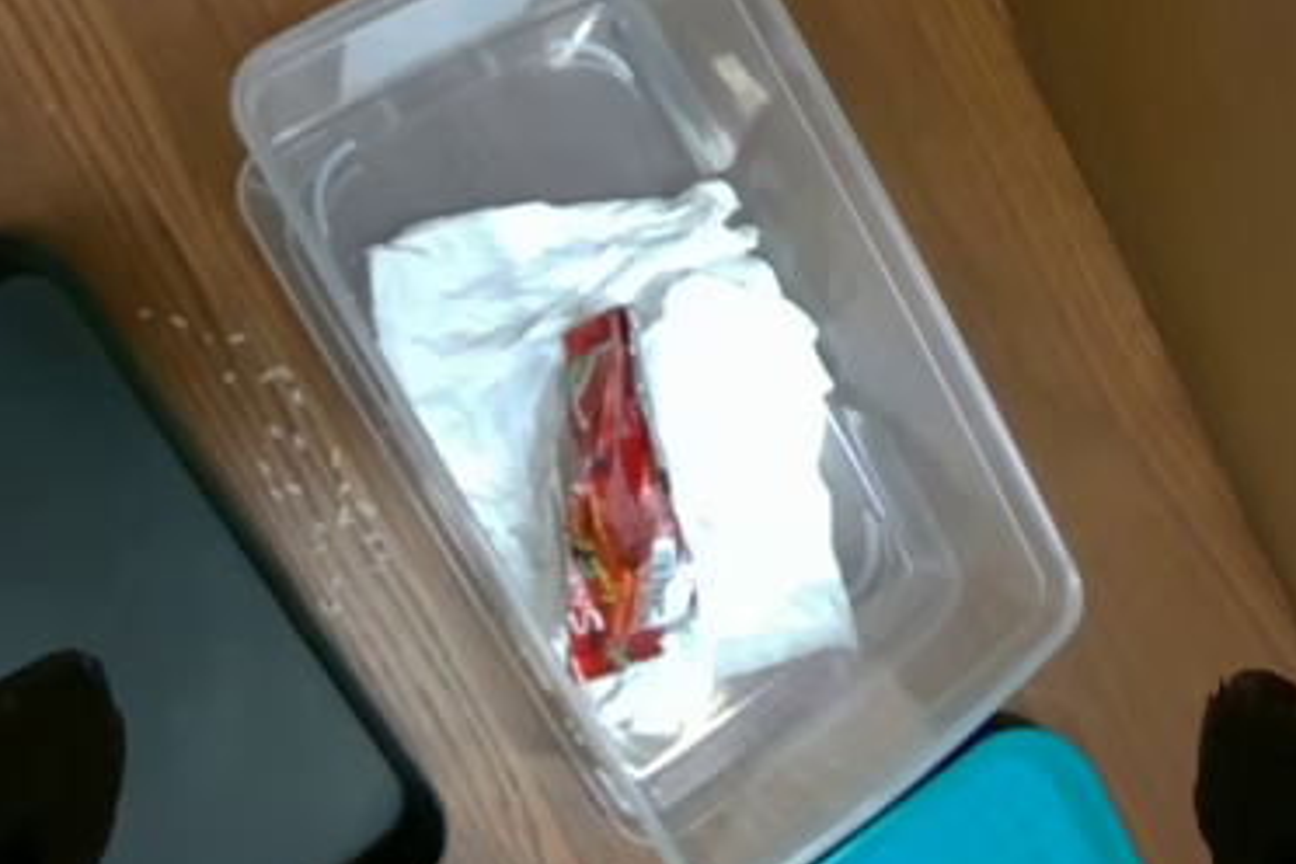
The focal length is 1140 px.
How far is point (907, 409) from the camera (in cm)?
46.8
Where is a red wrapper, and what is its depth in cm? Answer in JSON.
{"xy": [628, 541], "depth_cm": 41.9}
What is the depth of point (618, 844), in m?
0.460
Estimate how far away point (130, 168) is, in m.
0.419
